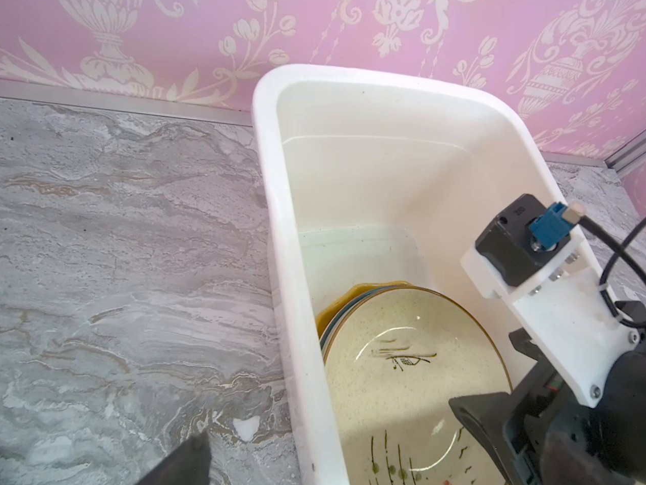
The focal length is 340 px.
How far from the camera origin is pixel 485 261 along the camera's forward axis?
0.554 ft

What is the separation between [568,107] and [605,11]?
0.16 m

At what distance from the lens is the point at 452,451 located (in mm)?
268

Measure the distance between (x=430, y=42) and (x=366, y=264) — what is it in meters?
0.26

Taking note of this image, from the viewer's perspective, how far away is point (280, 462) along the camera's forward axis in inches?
11.42

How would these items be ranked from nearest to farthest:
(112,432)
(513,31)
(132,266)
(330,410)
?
(330,410)
(112,432)
(132,266)
(513,31)

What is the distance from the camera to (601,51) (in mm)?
434

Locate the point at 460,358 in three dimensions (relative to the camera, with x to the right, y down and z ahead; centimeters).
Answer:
(13.1, 10.2, 30.4)

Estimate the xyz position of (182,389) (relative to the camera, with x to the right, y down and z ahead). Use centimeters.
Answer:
(-11.2, 11.5, 30.2)

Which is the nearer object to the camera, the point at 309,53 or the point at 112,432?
the point at 112,432

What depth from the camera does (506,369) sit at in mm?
284

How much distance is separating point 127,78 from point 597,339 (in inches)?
19.37

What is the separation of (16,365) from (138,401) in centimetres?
8.7

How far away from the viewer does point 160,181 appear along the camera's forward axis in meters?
0.38

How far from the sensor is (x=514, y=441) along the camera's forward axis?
0.517 ft

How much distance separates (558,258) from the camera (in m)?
0.15

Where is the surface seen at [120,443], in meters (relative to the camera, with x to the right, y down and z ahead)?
(-0.147, 0.141, 0.278)

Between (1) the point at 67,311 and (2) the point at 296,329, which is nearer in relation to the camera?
(2) the point at 296,329

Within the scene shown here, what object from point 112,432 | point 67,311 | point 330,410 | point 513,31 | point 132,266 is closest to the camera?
point 330,410

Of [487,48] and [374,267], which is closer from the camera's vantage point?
[374,267]

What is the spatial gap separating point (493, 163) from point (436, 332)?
158 millimetres

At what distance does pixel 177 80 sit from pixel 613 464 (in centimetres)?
49.8

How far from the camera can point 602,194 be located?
57.6 centimetres
